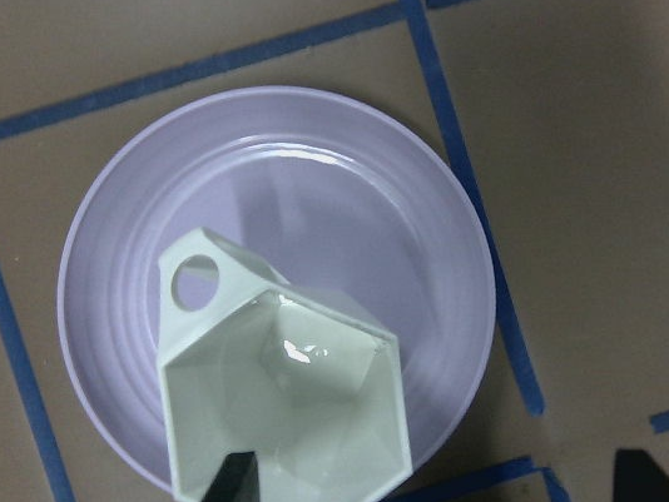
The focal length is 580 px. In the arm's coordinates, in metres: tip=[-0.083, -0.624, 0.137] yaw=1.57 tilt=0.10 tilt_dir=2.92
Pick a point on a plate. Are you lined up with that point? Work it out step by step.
Plate: at (303, 174)
Spot straight below the gripper: (414, 362)
Error right in the image ≈ -0.053 m
Error up in the image ≈ 0.093 m
Image right, in the arm's axes = (cos(yaw), sin(yaw)) = (cos(1.57), sin(1.57)) = (0.001, 1.000)
Image up, in the arm's axes = (-sin(yaw), cos(yaw)) = (-1.000, 0.001)
Move = error right · image right + error up · image up = -0.053 · (0.001, 1.000) + 0.093 · (-1.000, 0.001) = (-0.093, -0.053) m
New position = tip + move = (-0.083, -0.624) + (-0.093, -0.053) = (-0.176, -0.677) m
Length of the move = √((-0.093)² + (-0.053)²) = 0.107 m
Lined up (within 0.02 m)? 0.107 ≥ 0.02, so no
